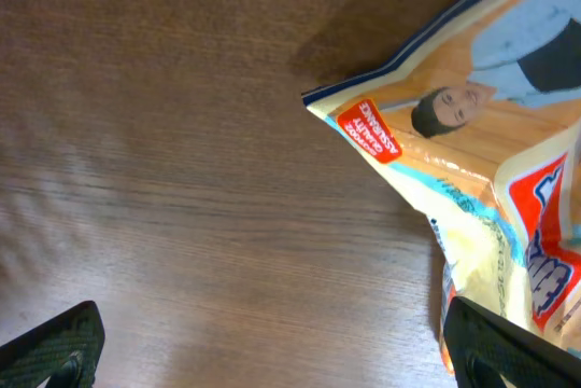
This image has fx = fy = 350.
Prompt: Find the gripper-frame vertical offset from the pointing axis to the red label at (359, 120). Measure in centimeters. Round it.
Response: 4 up

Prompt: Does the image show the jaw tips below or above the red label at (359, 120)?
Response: below

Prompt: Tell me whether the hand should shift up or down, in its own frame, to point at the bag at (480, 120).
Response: up

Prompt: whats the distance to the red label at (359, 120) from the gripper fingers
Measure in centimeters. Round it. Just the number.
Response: 9

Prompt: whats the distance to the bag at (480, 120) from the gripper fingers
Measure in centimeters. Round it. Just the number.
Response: 11

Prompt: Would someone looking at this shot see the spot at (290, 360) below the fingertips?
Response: yes

